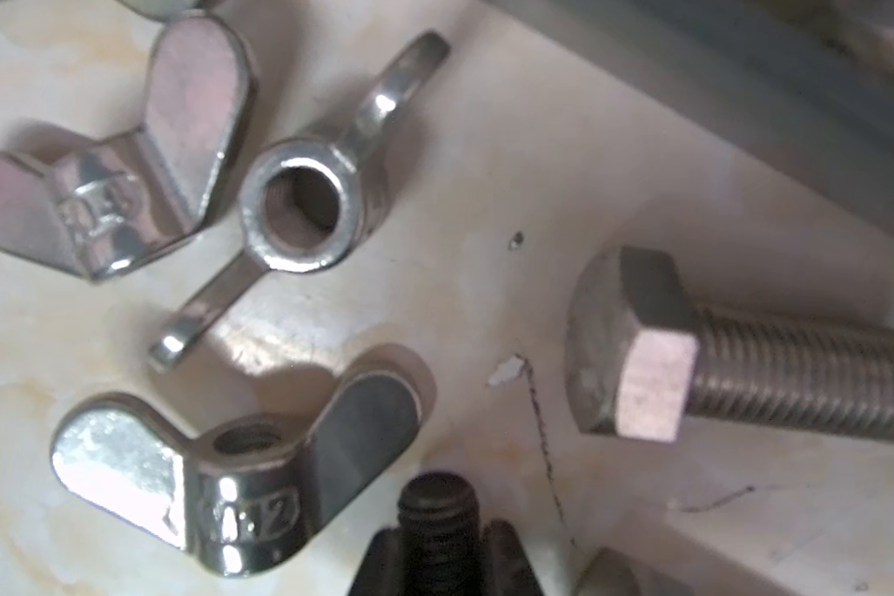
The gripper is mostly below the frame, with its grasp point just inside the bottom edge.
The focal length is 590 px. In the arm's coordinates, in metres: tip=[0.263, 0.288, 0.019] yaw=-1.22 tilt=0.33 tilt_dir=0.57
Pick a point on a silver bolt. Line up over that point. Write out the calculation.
Silver bolt: pixel (665, 358)
Where the gripper would land: (452, 568)
Error right in the image ≈ 0.027 m
Error up in the image ≈ 0.039 m
Image right, in the arm's axes = (cos(yaw), sin(yaw)) = (cos(-1.22), sin(-1.22)) = (0.344, -0.939)
Image up, in the arm's axes = (-sin(yaw), cos(yaw)) = (0.939, 0.344)
Move = error right × image right + error up × image up = 0.027 × (0.344, -0.939) + 0.039 × (0.939, 0.344) = (0.046, -0.012) m
New position = tip + move = (0.263, 0.288) + (0.046, -0.012) = (0.309, 0.276) m
Distance to move = √(0.046² + (-0.012)²) = 0.048 m
Lined up to begin with (within 0.02 m)? 0.048 ≥ 0.02, so no
